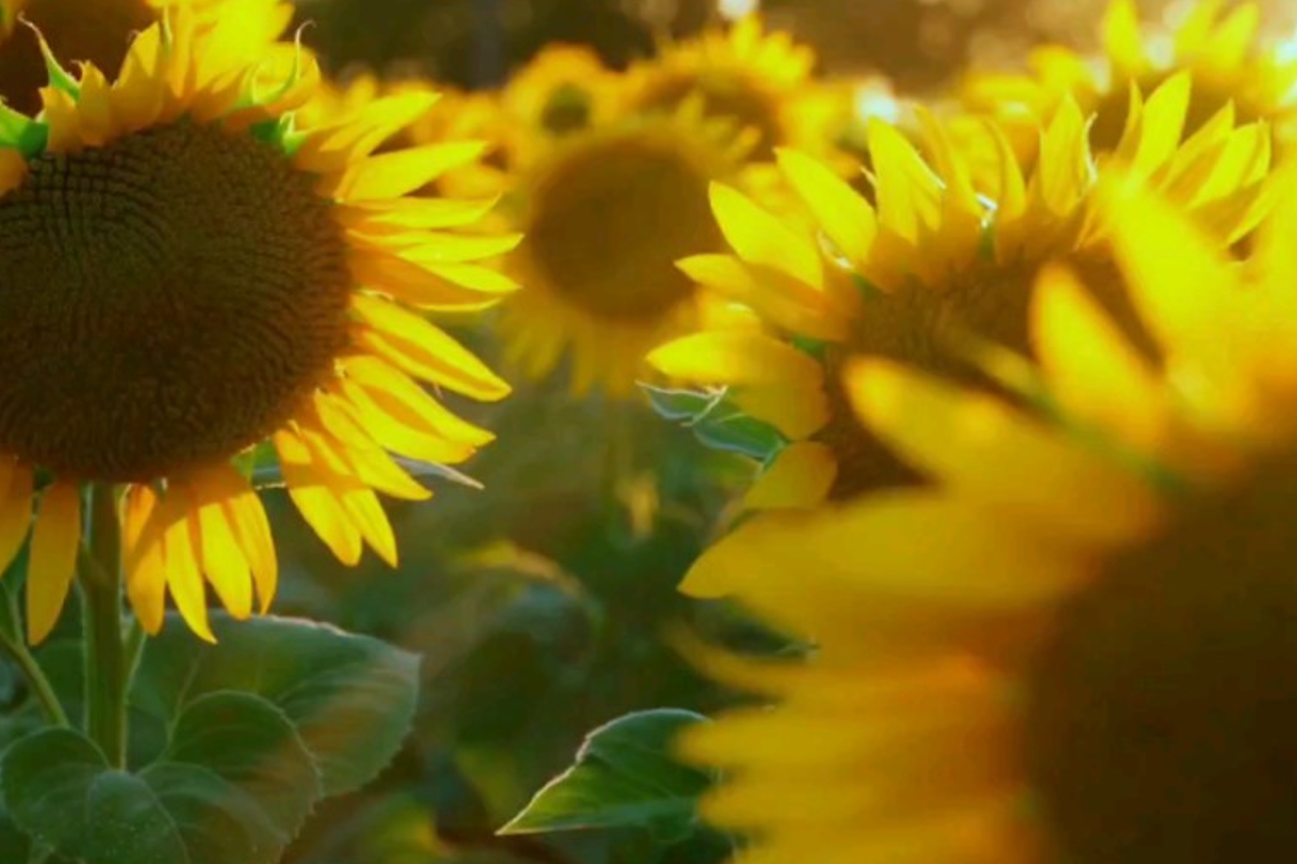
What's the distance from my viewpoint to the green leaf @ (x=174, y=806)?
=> 40.7 in
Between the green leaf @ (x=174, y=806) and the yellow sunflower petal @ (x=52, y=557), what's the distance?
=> 4.8 in
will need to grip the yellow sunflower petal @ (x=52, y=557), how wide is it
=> 0.7 in
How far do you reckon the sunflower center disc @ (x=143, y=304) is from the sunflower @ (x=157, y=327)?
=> 0.4 in
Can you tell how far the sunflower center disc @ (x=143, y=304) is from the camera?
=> 41.9 in
